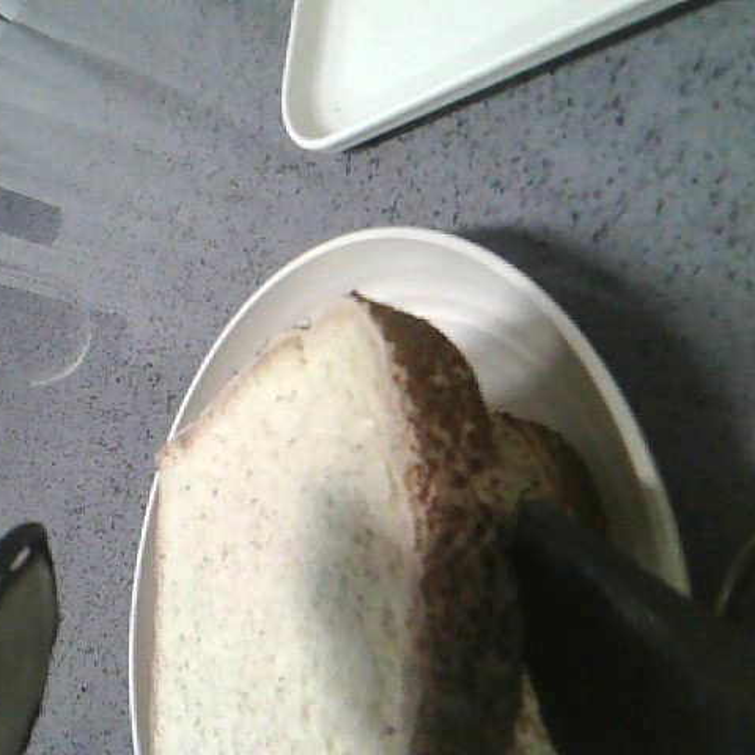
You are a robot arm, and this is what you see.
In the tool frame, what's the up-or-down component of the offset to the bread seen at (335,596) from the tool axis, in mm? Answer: 6 millimetres down.
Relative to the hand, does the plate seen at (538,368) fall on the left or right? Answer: Right.
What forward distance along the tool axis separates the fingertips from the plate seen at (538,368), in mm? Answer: Around 61 millimetres.
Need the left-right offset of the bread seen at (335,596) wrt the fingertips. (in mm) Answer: 7 millimetres right.
